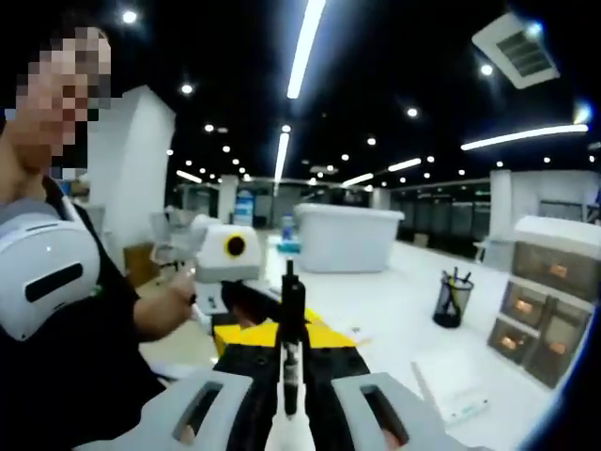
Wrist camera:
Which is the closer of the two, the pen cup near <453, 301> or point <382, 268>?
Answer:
the pen cup near <453, 301>
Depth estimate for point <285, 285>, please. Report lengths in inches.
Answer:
4.4in
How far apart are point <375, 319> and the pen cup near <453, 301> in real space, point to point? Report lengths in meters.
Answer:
0.177m
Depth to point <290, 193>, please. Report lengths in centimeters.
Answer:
587.8cm
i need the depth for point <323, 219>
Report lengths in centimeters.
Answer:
65.7cm
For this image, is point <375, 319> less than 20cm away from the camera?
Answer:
no
